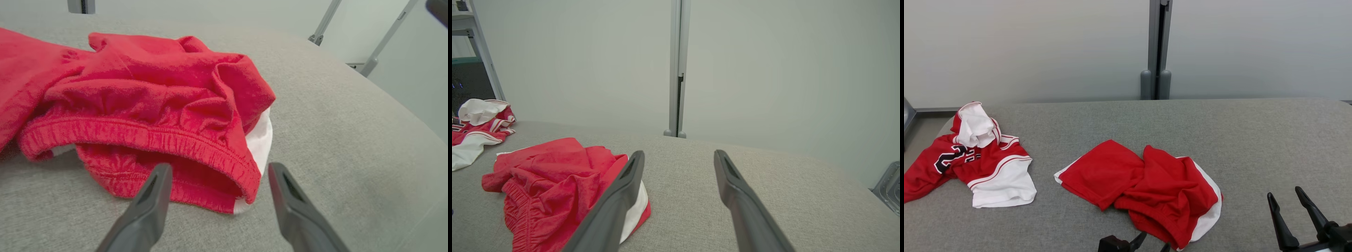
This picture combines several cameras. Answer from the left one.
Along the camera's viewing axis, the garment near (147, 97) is 15.6 cm out.
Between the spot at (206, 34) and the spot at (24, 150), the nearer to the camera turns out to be the spot at (24, 150).
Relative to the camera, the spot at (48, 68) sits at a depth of 14.9 cm.
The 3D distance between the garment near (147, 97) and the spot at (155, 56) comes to 3.3 cm.
